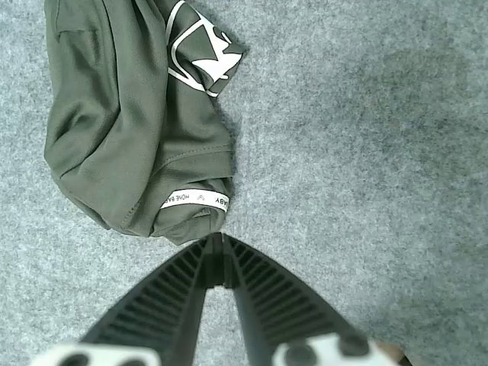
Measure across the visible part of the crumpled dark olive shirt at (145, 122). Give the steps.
Real size ≈ 11.3 cm
Edges: (48, 122), (223, 122)
Size in the image = 223 - 48 = 175 px
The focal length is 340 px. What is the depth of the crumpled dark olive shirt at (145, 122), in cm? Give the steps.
Distance from the camera = focal length · real size / size in the image = 340 · 11.3 / 175 = 22.0 cm
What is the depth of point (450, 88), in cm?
22.4
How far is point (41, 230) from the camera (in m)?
0.277
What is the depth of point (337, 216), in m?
0.243
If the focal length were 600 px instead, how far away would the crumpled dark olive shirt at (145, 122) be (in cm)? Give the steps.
Distance from the camera = focal length · real size / size in the image = 600 · 11.3 / 175 = 38.7 cm
